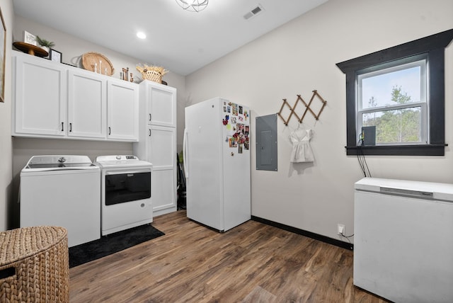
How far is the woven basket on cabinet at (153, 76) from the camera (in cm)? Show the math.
Edge pixels: (141, 74), (162, 78)
True span ~ 35.6 cm
Span in the image = sqrt((162 - 141)**2 + (78 - 74)**2) = 21 px
Focal length ~ 190 px
Depth = focal length * true span / span in the image = 190 * 35.6 / 21 = 322.1 cm
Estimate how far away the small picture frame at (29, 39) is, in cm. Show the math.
Edge pixels: (23, 31), (37, 45)
True span ~ 24.2 cm
Span in the image = sqrt((37 - 23)**2 + (45 - 31)**2) = 20 px
Depth = focal length * true span / span in the image = 190 * 24.2 / 20 = 229.9 cm
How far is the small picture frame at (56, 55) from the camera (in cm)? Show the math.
Edge pixels: (50, 48), (61, 62)
True span ~ 23.5 cm
Span in the image = sqrt((61 - 50)**2 + (62 - 48)**2) = 18 px
Depth = focal length * true span / span in the image = 190 * 23.5 / 18 = 248.1 cm
